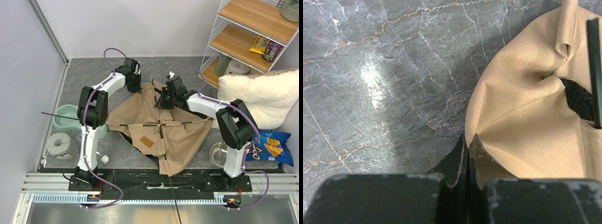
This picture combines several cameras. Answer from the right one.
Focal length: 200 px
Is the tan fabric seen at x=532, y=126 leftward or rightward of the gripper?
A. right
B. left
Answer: A.
